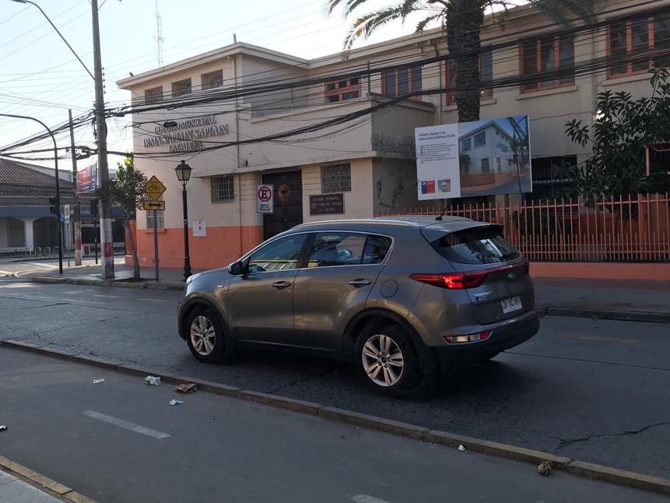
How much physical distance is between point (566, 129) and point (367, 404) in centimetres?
1611

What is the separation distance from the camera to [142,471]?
16.0ft

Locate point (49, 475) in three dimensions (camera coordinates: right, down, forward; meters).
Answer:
(-2.11, 1.65, 4.83)

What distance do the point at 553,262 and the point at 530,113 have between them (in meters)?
6.19

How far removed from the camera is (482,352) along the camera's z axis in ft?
20.3

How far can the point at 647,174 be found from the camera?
16352mm

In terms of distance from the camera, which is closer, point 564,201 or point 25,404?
point 25,404

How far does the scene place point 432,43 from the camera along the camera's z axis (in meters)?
22.6

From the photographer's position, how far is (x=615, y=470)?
14.9 ft

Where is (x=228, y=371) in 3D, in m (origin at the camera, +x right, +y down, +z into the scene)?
(-1.28, 1.45, 7.95)

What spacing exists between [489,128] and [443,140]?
1.32m

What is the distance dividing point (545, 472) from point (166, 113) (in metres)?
25.2

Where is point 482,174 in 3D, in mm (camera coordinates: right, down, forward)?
(4192, -2189, 19106)

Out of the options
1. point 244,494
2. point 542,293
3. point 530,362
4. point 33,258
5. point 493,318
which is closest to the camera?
point 244,494

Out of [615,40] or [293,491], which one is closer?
[293,491]

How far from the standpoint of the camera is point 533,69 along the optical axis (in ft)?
69.8

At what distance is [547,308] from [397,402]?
6.99m

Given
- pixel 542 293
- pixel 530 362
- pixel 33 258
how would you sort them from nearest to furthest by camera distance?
pixel 530 362 → pixel 542 293 → pixel 33 258

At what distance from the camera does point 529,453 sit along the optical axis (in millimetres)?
4897

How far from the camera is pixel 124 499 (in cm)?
437

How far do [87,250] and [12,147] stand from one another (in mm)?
29329

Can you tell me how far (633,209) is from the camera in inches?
644
